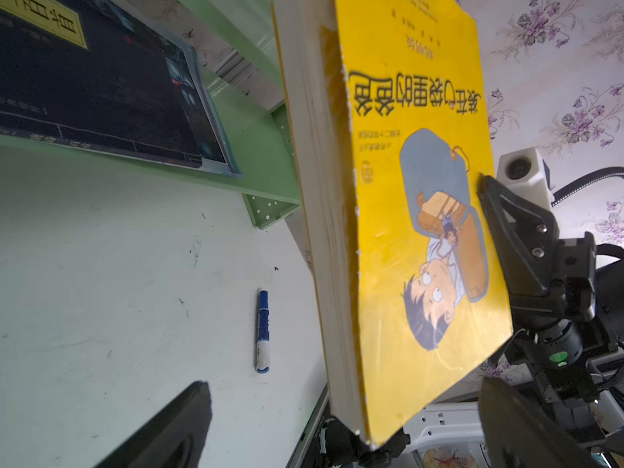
Sweeping the gripper from the image's left edge toward its right edge, which object does it meet first, the blue-and-white marker pen at (263, 336) or the yellow book at (379, 53)?
The blue-and-white marker pen

Seen from the wrist camera, should the robot steer its gripper left or right to retreat from the blue-and-white marker pen at (263, 336)?
Right

